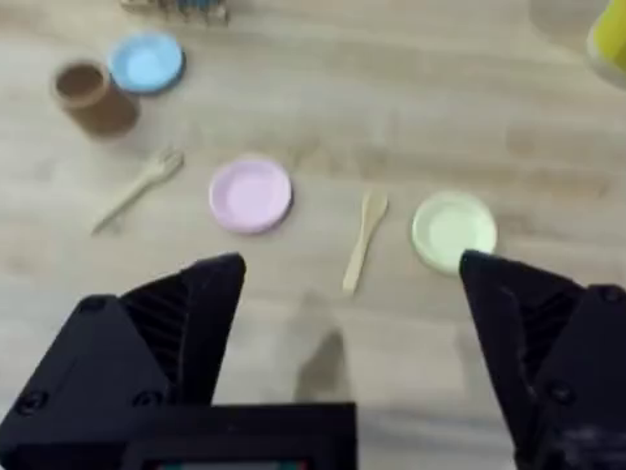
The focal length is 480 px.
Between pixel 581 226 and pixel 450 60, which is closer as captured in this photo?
pixel 581 226

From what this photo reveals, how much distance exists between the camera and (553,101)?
50.2 cm

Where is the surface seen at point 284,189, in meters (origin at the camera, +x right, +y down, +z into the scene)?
(-0.027, -0.044, 0.466)

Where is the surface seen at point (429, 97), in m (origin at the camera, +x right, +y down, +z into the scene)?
(0.128, -0.150, 0.511)

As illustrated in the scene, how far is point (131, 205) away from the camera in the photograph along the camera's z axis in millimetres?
480

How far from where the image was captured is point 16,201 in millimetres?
488

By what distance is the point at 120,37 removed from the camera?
1.842 ft

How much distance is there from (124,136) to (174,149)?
55mm

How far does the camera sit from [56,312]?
446 millimetres

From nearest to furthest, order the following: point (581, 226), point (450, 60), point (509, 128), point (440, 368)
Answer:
1. point (440, 368)
2. point (581, 226)
3. point (509, 128)
4. point (450, 60)

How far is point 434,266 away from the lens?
43.0 centimetres

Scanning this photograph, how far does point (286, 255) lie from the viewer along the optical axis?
0.45 m

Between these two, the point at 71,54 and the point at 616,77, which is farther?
the point at 71,54

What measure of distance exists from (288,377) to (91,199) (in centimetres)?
26.2

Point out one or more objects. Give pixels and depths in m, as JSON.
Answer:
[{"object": "small yellow-green plate", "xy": [454, 231], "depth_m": 0.444}, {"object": "slim pale wooden utensil", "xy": [365, 242], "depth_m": 0.450}, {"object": "small pale pink plate", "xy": [249, 195], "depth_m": 0.470}]

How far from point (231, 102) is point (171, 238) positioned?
163 millimetres

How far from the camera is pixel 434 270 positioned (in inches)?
17.23

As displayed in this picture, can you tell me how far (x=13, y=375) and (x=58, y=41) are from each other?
36.9 centimetres
